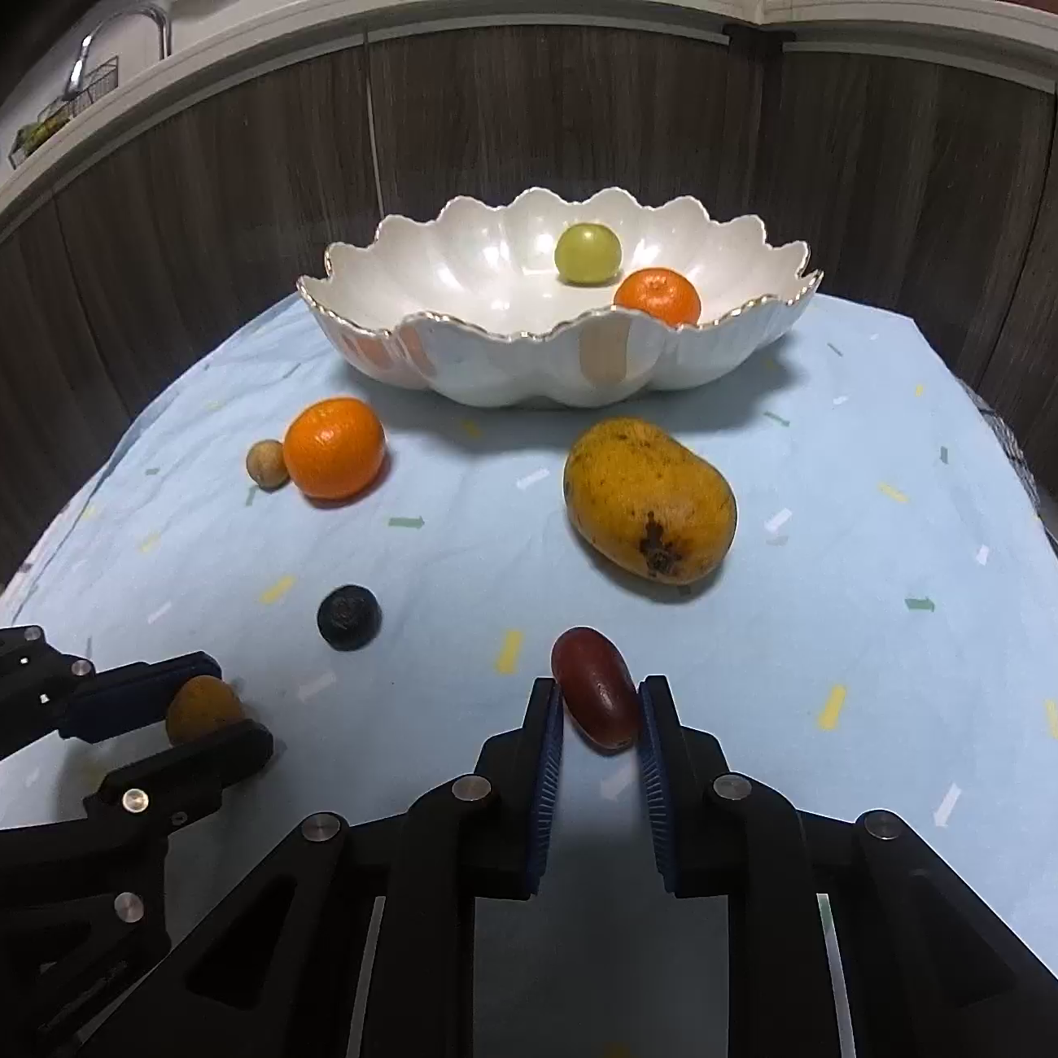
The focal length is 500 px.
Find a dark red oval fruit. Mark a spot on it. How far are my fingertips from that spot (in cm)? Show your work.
Where the fingertips would meet: pixel (602, 698), depth ≈ 12.9 cm
Dark red oval fruit: pixel (596, 688), depth ≈ 11.6 cm
Ahead = object depth - fingertip depth = 11.6 - 12.9 = -1.3 cm
Right of the fingertips ≈ -0.1 cm
Down from the fingertips ≈ -0.6 cm
Straight-line distance = √(ahead² + right² + down²) = √((-1.3)² + (-0.1)² + (-0.6)²) = 1.4 cm
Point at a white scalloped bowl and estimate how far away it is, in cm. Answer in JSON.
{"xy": [510, 358], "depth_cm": 16.4}
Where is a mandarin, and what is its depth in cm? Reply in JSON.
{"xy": [658, 296], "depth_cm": 22.8}
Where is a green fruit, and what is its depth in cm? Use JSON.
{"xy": [586, 253], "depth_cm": 29.3}
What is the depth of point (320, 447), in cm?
16.8
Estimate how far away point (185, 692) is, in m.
0.099
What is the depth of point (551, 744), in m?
0.096
